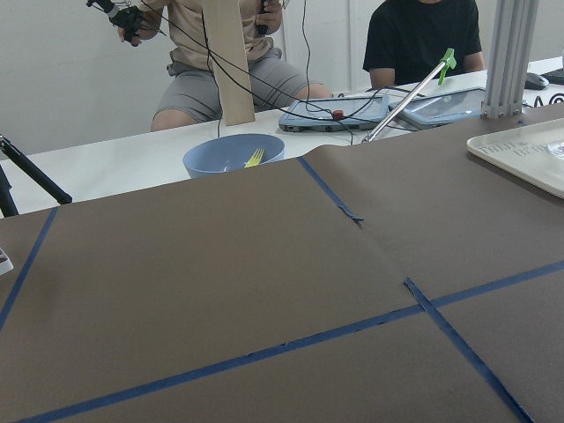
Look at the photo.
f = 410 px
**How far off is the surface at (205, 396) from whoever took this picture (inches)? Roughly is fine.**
about 12 in

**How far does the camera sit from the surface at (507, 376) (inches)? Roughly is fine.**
about 12 in

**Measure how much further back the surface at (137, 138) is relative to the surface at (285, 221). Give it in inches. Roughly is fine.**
about 28 in

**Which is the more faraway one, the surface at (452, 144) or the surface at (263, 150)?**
the surface at (263, 150)

